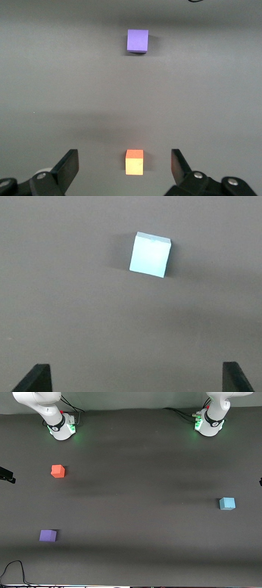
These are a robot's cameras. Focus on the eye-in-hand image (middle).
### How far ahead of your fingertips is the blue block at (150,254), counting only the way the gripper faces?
12.5 inches.

